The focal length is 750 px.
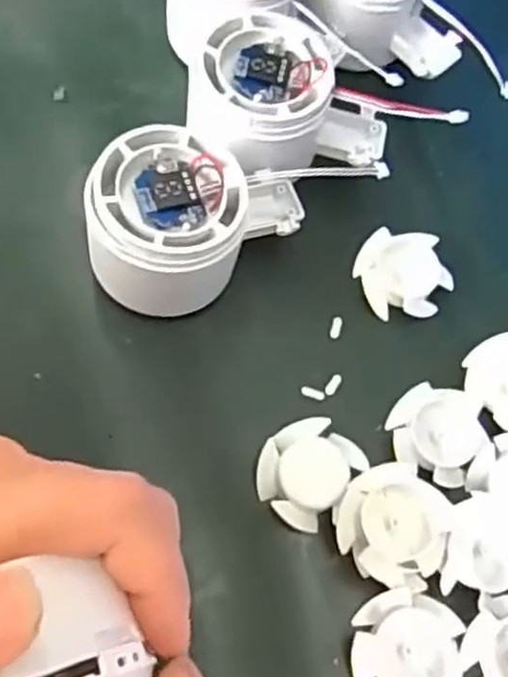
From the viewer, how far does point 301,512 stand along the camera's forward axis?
0.278m

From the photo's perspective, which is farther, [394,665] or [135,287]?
[135,287]

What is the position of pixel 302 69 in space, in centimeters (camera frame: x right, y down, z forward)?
(2.0, -10.9, 30.6)

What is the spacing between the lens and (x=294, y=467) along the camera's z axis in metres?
0.282

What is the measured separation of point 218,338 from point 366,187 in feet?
0.326

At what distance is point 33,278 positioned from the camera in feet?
1.007

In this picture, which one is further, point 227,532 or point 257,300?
point 257,300

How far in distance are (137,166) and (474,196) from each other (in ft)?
0.540

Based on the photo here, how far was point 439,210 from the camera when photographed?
0.344m

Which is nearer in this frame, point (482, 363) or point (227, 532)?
point (227, 532)

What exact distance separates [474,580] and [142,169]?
19.5cm

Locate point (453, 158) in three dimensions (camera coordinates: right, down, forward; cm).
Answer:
(9.5, -8.5, 35.3)

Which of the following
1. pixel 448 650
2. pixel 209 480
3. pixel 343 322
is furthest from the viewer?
pixel 343 322

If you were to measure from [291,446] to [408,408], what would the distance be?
53 mm

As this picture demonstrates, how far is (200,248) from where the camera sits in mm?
266

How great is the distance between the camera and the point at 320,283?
12.78 inches

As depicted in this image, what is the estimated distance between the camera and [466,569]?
27.0 cm

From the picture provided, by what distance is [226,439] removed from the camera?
29.6cm

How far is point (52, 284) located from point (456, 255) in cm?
17.7

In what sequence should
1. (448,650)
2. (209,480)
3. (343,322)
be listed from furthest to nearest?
(343,322), (209,480), (448,650)

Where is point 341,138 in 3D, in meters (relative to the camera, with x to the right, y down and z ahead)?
(0.038, -0.087, 0.327)

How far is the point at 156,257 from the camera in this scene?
0.264 metres

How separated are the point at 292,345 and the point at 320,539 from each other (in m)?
0.080
